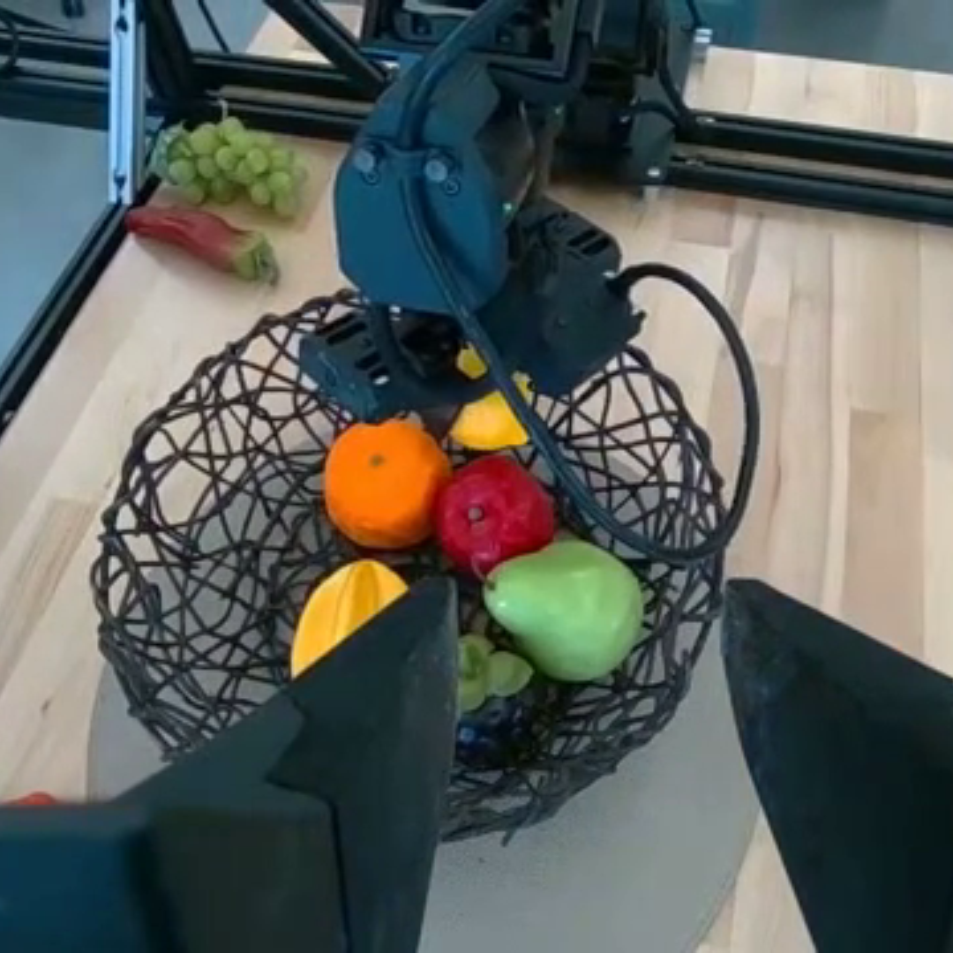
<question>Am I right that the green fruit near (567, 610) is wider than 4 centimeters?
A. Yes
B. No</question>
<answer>A</answer>
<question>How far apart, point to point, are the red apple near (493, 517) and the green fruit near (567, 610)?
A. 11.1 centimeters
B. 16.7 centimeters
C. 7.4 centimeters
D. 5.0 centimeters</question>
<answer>C</answer>
